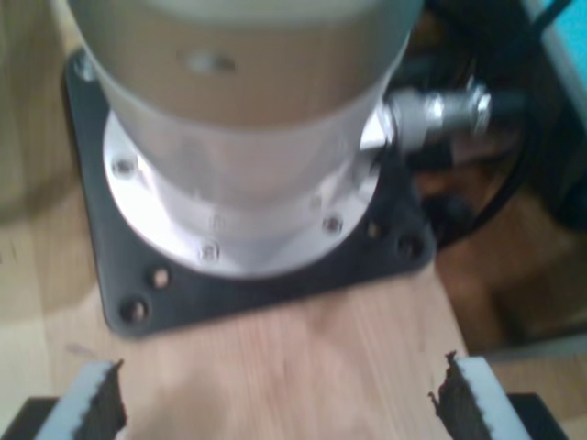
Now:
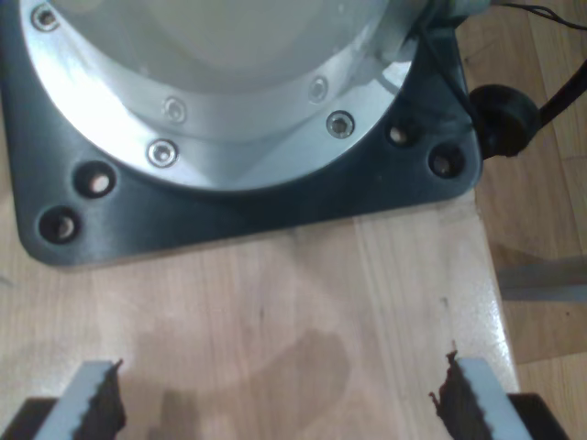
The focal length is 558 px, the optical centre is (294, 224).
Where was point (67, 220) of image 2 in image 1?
[138, 305]
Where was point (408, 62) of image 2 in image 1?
[374, 183]
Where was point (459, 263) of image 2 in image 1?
[428, 319]
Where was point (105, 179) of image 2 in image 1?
[166, 271]
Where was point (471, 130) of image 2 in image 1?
[426, 224]
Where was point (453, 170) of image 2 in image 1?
[415, 252]
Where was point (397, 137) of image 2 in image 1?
[373, 233]
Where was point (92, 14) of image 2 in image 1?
moved
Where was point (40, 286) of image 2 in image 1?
[119, 354]
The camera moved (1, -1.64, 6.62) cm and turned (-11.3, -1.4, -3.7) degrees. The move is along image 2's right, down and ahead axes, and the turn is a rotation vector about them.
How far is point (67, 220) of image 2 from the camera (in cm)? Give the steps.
Match in image 1: (138, 305)
Lens distortion: small
With the camera's turn undone = (138, 305) rotated by (11.3, 1.4, 3.7) degrees = (152, 185)
Shift in x = 152 - 67 = 85 px
Pixels from centre = 152 - 294 = -142 px
Depth = (focal length * move right - pixels from centre * move ahead) / shift = (558 * 1 - (-142) * 6.62) / 85 = (558 - (-940.04)) / 85 = 1498.04 / 85 = 17.6 cm
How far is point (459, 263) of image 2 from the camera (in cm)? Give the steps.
Match in image 1: (428, 319)
Lens distortion: small
With the camera's turn undone = (428, 319) rotated by (11.3, 1.4, 3.7) degrees = (438, 217)
Shift in y = 217 - 263 = -46 px
Pixels from centre = 217 - 224 = -7 px
Depth = (focal length * move down - pixels from centre * move ahead) / shift = (558 * (-1.64) - (-7) * 6.62) / (-46) = (-915.12 - (-46.34)) / (-46) = -868.78 / (-46) = 18.9 cm
